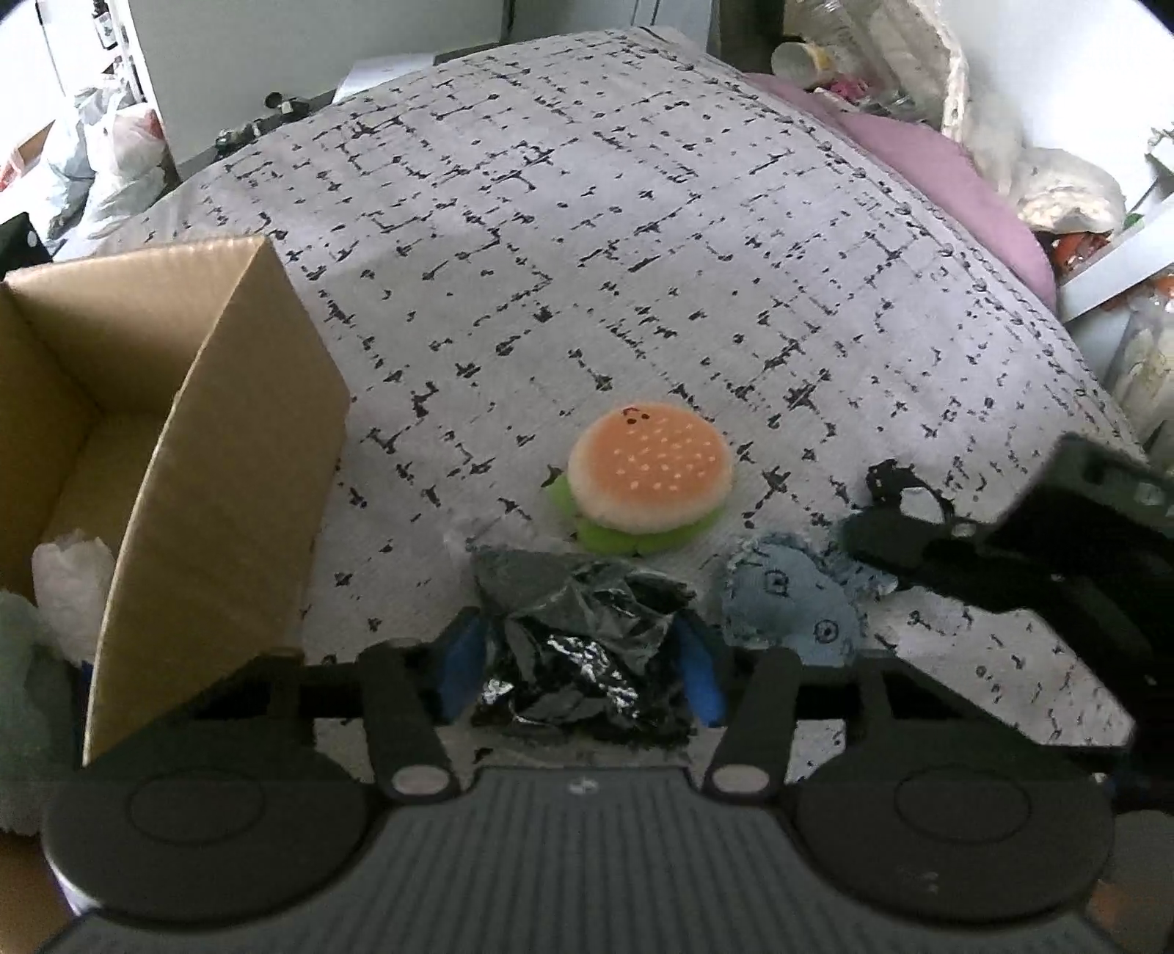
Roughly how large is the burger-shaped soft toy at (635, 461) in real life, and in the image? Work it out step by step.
Physical size ~ 4.8 cm
Endpoints: (608, 413), (681, 543)
Size in pixels = sqrt((681 - 608)**2 + (543 - 413)**2) = 149 px
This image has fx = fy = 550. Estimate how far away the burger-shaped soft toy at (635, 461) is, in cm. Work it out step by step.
Depth = focal length * physical size / size in pixels = 550 * 4.8 / 149 = 17.7 cm
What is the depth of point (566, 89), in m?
0.299
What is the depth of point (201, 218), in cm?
22.6
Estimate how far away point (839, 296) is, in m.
0.250
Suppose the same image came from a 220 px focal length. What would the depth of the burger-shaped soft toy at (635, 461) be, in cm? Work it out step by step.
Depth = focal length * physical size / size in pixels = 220 * 4.8 / 149 = 7.1 cm
